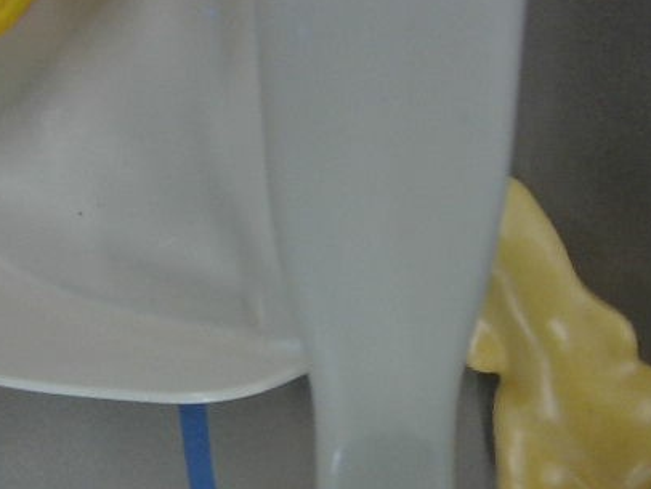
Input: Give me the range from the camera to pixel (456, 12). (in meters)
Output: 0.116 m
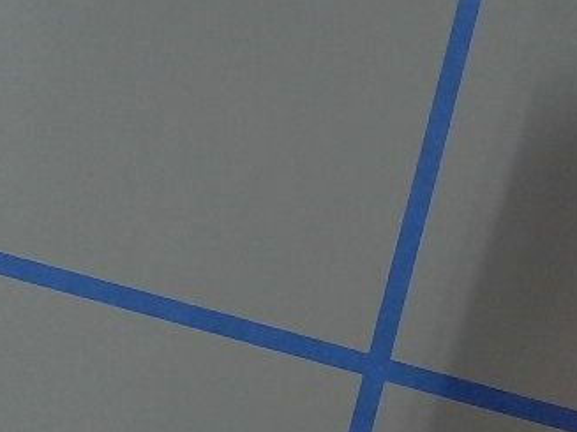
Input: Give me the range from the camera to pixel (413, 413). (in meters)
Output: 0.372 m
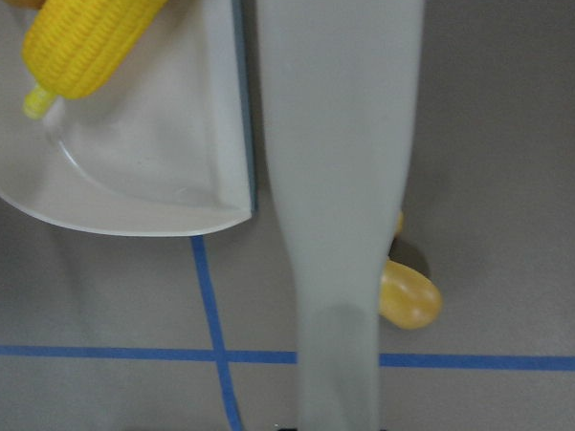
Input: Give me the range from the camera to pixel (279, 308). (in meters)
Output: 0.310 m
